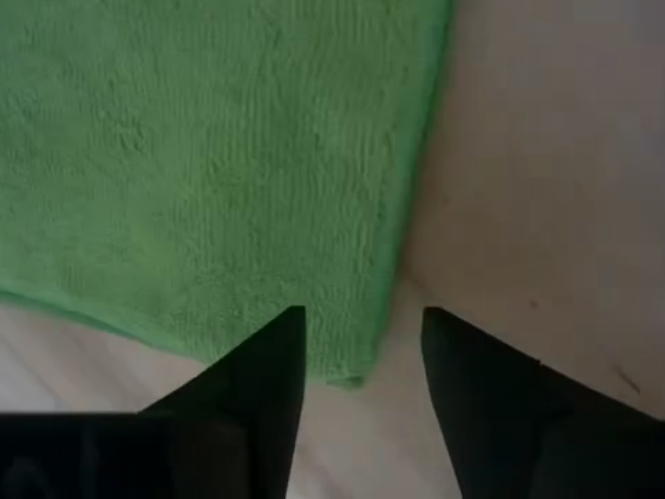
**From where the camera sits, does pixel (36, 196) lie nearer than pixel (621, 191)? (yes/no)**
no

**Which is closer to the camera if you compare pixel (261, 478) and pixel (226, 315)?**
pixel (261, 478)

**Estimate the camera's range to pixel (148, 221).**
14.5 centimeters

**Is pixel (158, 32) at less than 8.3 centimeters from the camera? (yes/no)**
no

